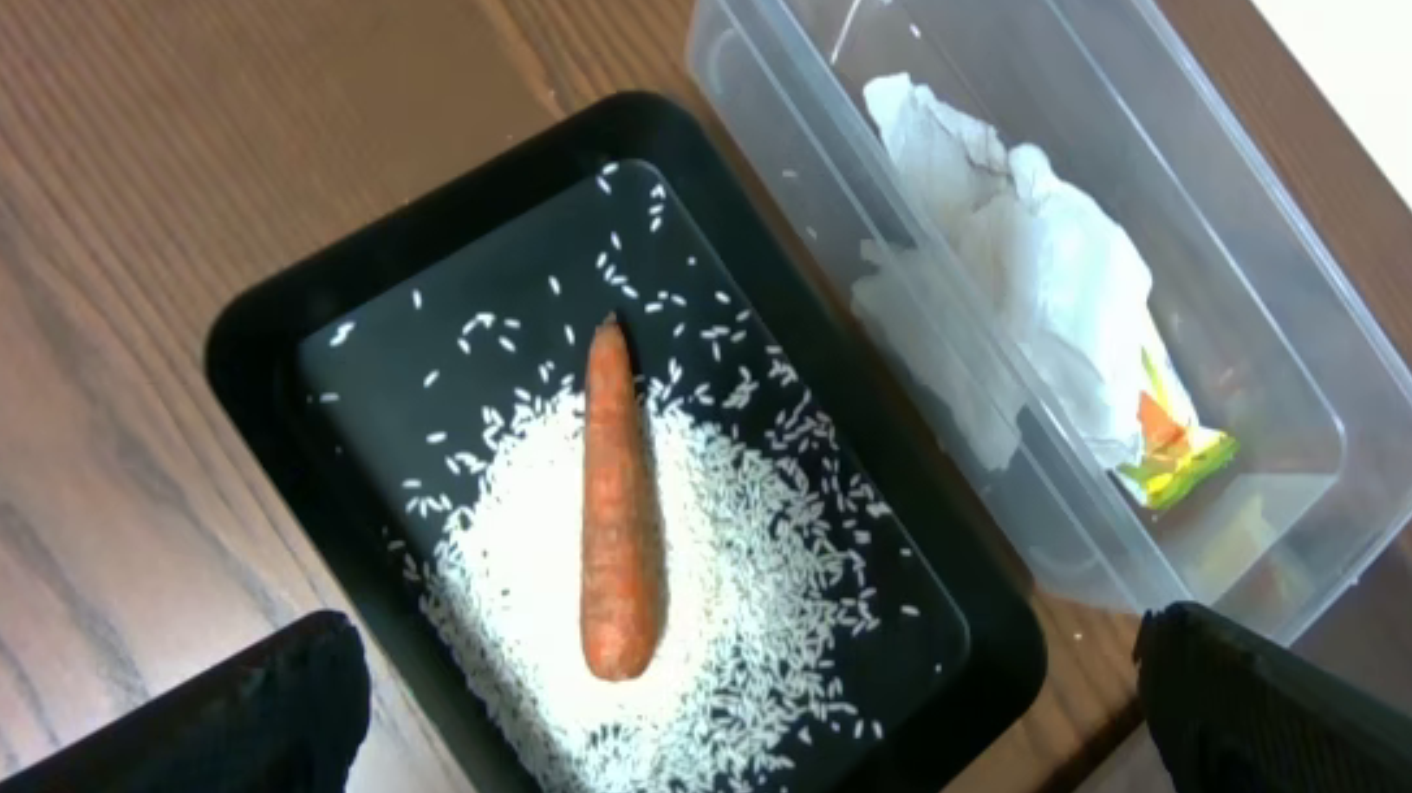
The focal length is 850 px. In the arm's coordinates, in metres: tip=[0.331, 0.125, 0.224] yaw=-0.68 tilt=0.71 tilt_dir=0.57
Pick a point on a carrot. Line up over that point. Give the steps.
Carrot: pixel (622, 547)
Spot straight below the gripper: (588, 572)
Offset right in the image ~ 0.011 m
Offset up in the image ~ 0.009 m
Image right, in the arm's axes = (cos(yaw), sin(yaw)) = (cos(-0.68), sin(-0.68)) = (0.778, -0.629)
Image up, in the arm's axes = (-sin(yaw), cos(yaw)) = (0.629, 0.778)
Move = offset right * image right + offset up * image up = 0.011 * (0.778, -0.629) + 0.009 * (0.629, 0.778) = (0.014, 0.000) m
New position = tip + move = (0.331, 0.125) + (0.014, 0.000) = (0.345, 0.125) m
Length of the move = sqrt(0.014**2 + 0.000**2) = 0.014 m
Lined up before moving (within 0.02 m)? 0.014 < 0.02, so yes
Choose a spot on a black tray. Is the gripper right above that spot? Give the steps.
Black tray: pixel (461, 258)
Spot straight below the gripper: (588, 572)
Offset right in the image ~ -0.051 m
Offset up in the image ~ 0.116 m
Image right, in the arm's axes = (cos(yaw), sin(yaw)) = (cos(-0.68), sin(-0.68)) = (0.778, -0.629)
Image up, in the arm's axes = (-sin(yaw), cos(yaw)) = (0.629, 0.778)
Move = offset right * image right + offset up * image up = -0.051 * (0.778, -0.629) + 0.116 * (0.629, 0.778) = (0.033, 0.122) m
New position = tip + move = (0.331, 0.125) + (0.033, 0.122) = (0.364, 0.247) m
Length of the move = sqrt(0.033**2 + 0.122**2) = 0.126 m
Lined up (within 0.02 m)? 0.126 >= 0.02, so no
